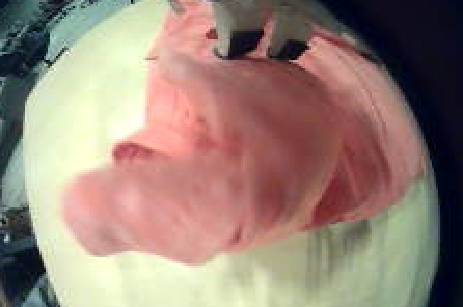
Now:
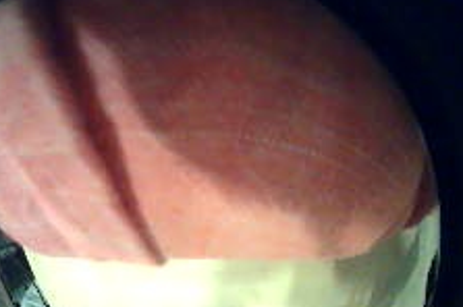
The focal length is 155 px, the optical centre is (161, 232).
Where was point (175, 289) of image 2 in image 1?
[152, 270]
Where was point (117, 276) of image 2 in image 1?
[122, 266]
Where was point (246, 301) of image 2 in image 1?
[186, 274]
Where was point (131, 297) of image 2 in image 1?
[129, 278]
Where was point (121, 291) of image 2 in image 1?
[124, 275]
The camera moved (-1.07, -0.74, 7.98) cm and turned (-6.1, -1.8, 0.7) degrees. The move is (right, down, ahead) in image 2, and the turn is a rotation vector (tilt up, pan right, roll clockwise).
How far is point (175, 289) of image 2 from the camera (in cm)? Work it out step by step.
Match in image 1: (152, 270)
Lens distortion: small
Corrected for the turn = (152, 270) rotated by (6.1, 1.8, -0.7) degrees = (157, 253)
Parallax in y = 253 - 289 = -36 px
Pixels from centre = 253 - 232 = 21 px
Depth = (focal length * move down - pixels from centre * move ahead) / parallax = (155 * (-0.74) - 21 * 7.98) / (-36) = (-114.7 - 167.58) / (-36) = -282.28 / (-36) = 7.8 cm
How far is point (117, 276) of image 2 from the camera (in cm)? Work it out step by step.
Match in image 1: (122, 266)
Lens distortion: small
Corrected for the turn = (122, 266) rotated by (6.1, 1.8, -0.7) degrees = (128, 249)
Parallax in y = 249 - 276 = -27 px
Pixels from centre = 249 - 232 = 17 px
Depth = (focal length * move down - pixels from centre * move ahead) / parallax = (155 * (-0.74) - 17 * 7.98) / (-27) = (-114.7 - 135.66) / (-27) = -250.36 / (-27) = 9.3 cm
